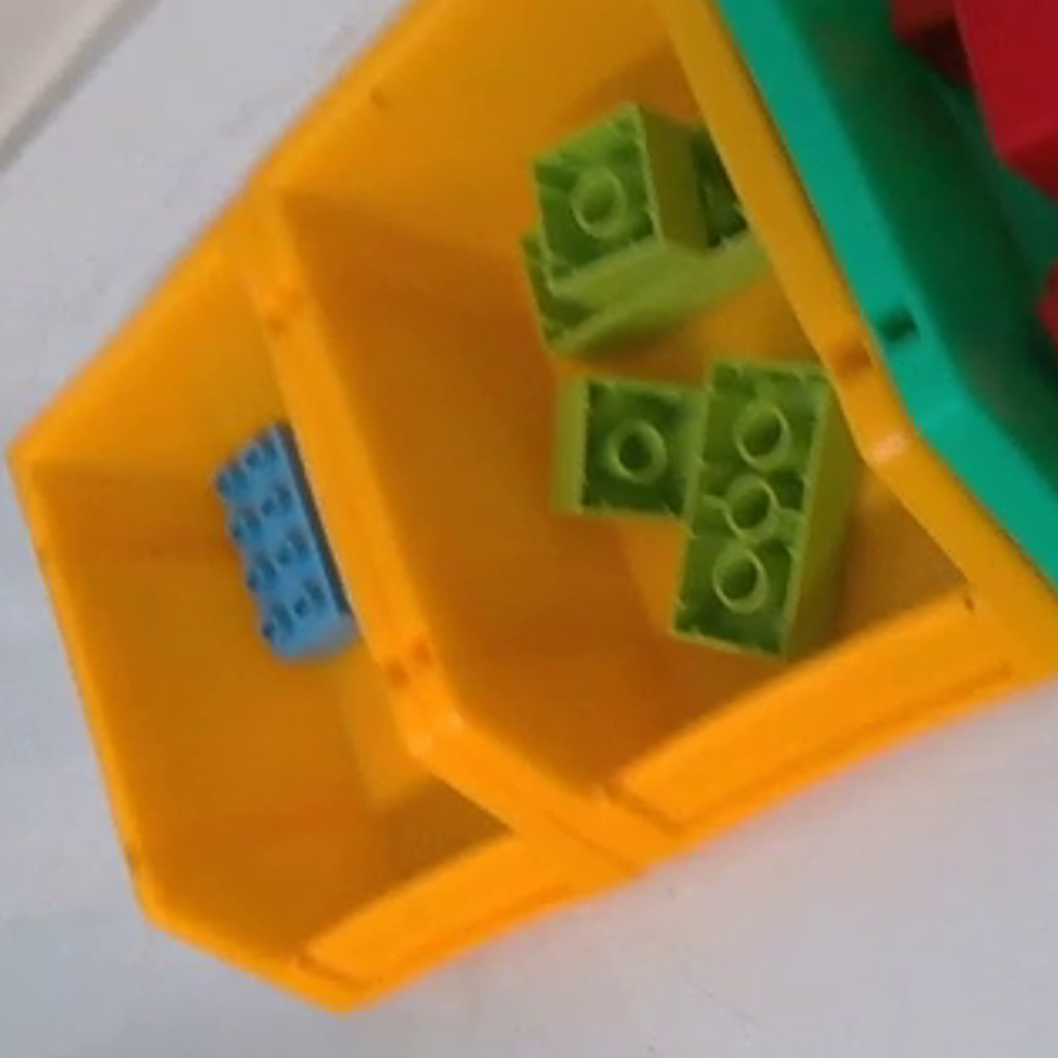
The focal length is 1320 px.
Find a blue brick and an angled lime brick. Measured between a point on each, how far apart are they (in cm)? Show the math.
Blue brick: pixel (266, 490), depth ≈ 38.7 cm
Angled lime brick: pixel (621, 212), depth ≈ 28.0 cm
Offset in the image plane ≈ 11.9 cm
Depth offset = 38.7 - 28.0 = 10.7 cm
Straight-line distance = √(offset in the image plane² + depth offset²) = √(11.9² + 10.7²) = 16.0 cm
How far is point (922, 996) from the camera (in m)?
0.302
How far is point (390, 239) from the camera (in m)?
0.310
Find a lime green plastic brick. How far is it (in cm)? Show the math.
Pixel: (771, 507)
Opposite edges: (748, 649), (791, 365)
Size in the image = √((791 - 748)² + (649 - 365)²) = 287 px
Actual size ≈ 6.3 cm
Distance = focal length × actual size / size in the image = 1320 × 6.3 / 287 = 29.0 cm
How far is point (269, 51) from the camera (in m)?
0.412
